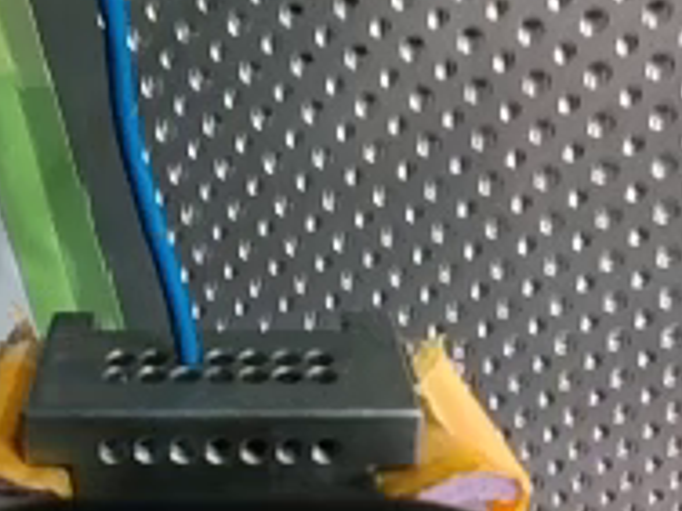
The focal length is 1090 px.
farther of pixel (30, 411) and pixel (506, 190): pixel (506, 190)
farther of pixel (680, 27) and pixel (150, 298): pixel (150, 298)
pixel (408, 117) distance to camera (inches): 16.2
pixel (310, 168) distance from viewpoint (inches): 16.9
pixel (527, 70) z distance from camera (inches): 15.6
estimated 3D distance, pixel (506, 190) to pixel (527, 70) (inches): 2.0
